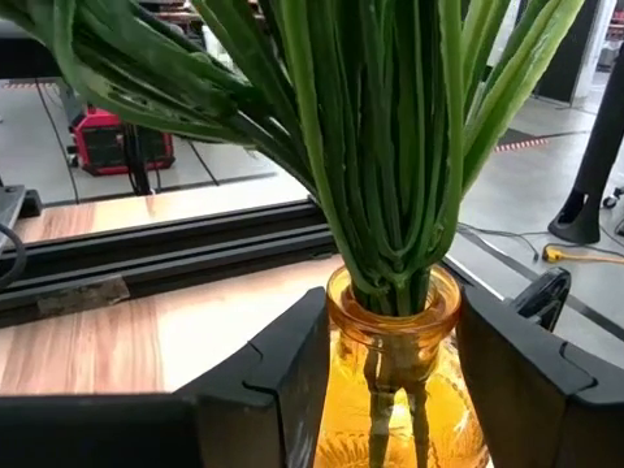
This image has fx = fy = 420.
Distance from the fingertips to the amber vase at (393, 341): 0.019 m.
